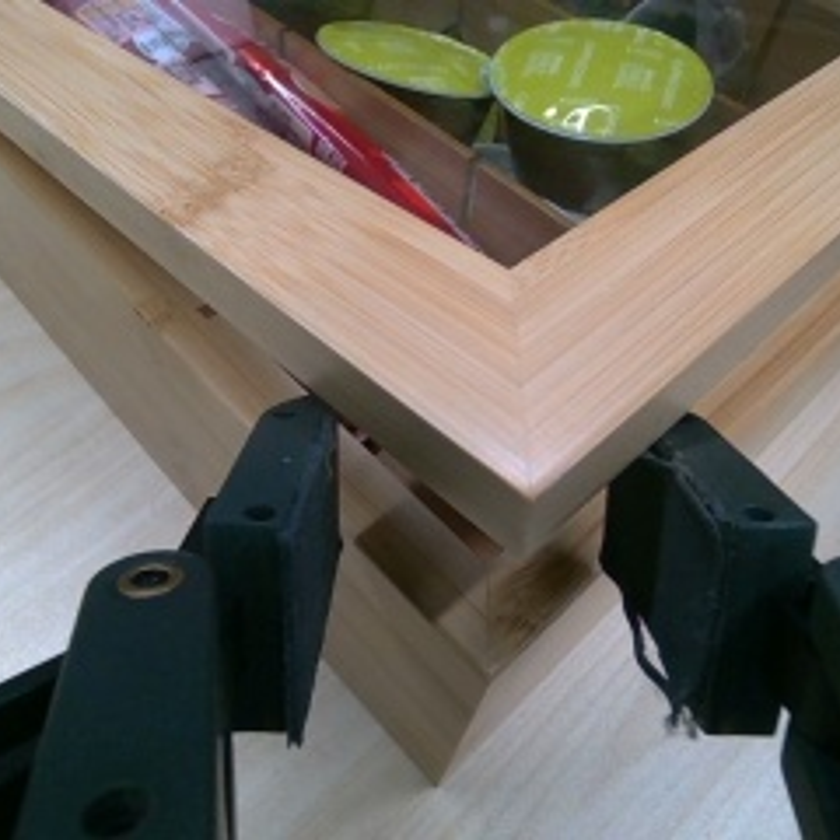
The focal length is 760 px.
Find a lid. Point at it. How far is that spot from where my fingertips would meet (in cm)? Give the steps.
Where the fingertips would meet: at (477, 470), depth: about 11.4 cm
Lid: at (600, 78), depth: about 18.0 cm
Forward = object depth - fingertip depth = 18.0 - 11.4 = 6.6 cm
Right of the fingertips: about 3.5 cm
Down from the fingertips: about -8.9 cm
Distance = sqrt(forward^2 + right^2 + down^2) = sqrt(6.6^2 + 3.5^2 + (-8.9)^2) = 11.6 cm
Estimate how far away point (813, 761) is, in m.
0.067
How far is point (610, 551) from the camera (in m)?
0.092
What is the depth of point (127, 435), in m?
0.209
